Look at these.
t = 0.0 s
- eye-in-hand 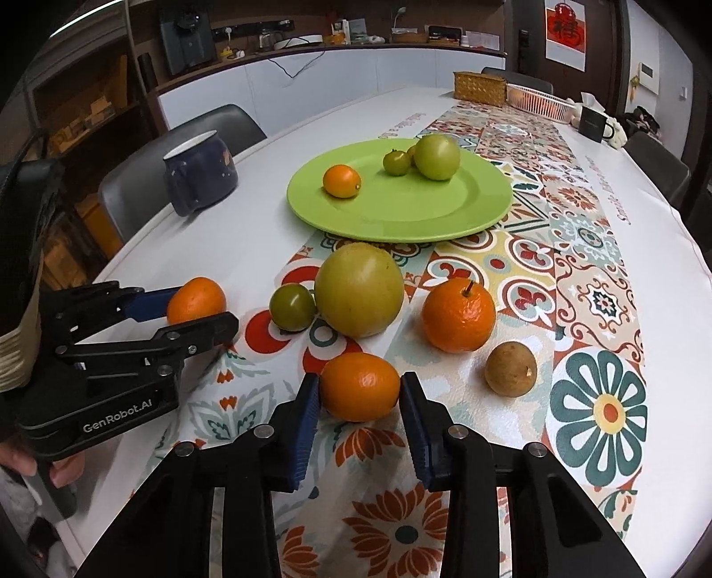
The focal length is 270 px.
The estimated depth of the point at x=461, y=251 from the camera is 19.7 centimetres.
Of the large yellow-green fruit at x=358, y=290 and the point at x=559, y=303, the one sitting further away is the point at x=559, y=303.
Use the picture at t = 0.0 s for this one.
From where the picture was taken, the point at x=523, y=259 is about 18.7 centimetres away.
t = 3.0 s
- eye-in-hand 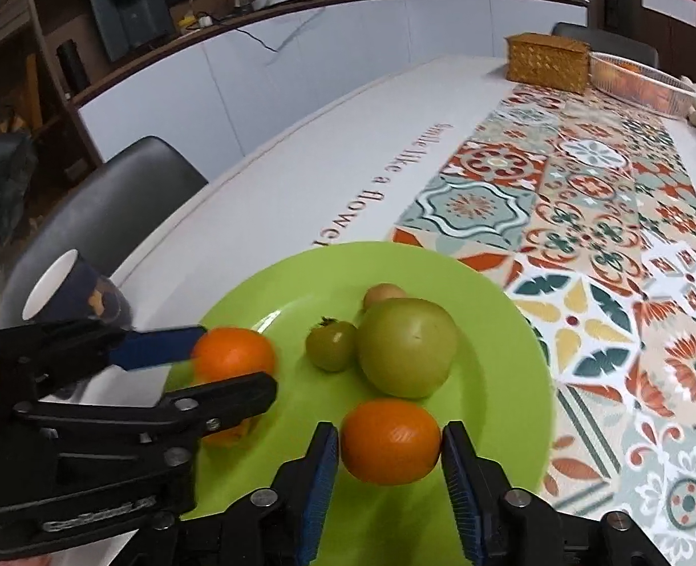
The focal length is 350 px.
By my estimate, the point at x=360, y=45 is 127.4 centimetres from the camera.
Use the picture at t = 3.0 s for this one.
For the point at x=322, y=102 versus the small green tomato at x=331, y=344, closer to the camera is the small green tomato at x=331, y=344.
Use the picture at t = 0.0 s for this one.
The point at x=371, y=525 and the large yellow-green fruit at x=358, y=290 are 11.5 centimetres apart.
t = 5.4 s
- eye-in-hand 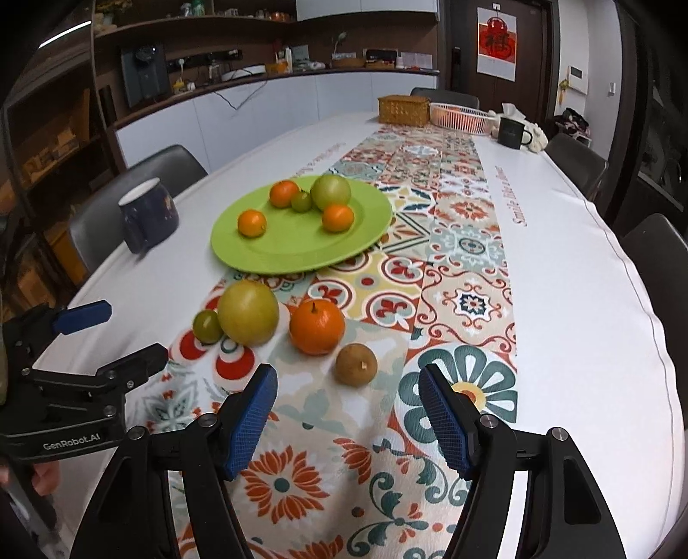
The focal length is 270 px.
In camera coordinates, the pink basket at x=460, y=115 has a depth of 66.7 centimetres.
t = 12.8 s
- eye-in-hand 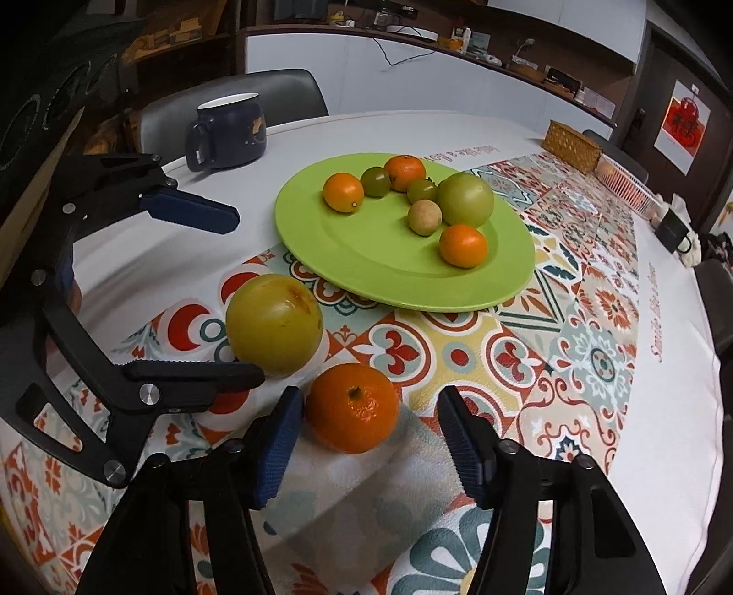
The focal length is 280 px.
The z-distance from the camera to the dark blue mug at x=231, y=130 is 23.9 centimetres.
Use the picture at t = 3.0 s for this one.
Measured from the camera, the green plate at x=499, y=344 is 16.8 centimetres away.
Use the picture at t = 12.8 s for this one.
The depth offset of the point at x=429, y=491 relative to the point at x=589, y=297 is -10.1 centimetres.
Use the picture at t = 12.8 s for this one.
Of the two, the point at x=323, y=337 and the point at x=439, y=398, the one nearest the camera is the point at x=439, y=398.
